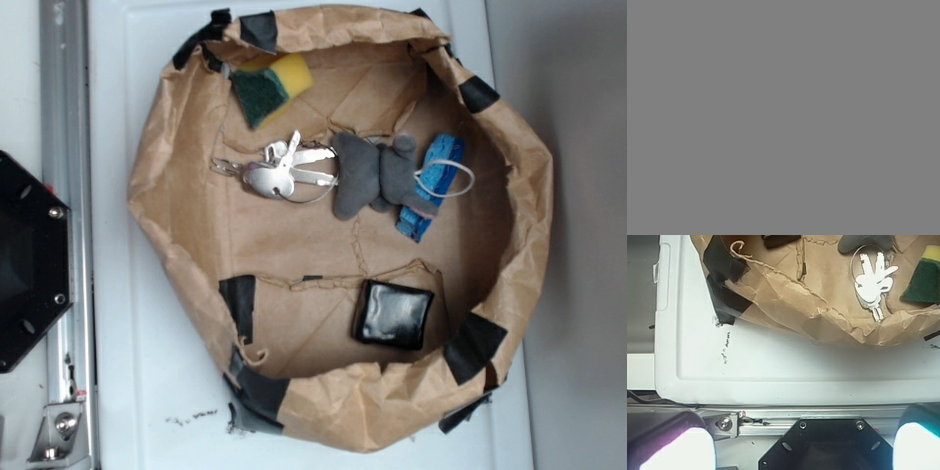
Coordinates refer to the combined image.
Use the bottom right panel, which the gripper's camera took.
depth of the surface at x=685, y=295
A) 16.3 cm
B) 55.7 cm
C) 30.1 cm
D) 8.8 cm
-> C
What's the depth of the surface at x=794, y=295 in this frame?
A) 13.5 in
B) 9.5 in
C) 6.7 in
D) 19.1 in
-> C
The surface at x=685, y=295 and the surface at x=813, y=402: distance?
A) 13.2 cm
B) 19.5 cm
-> B
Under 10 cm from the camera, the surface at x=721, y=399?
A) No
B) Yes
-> A
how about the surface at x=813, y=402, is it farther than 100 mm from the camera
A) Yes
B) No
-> A
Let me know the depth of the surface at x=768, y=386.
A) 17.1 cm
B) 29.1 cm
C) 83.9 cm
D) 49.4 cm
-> B
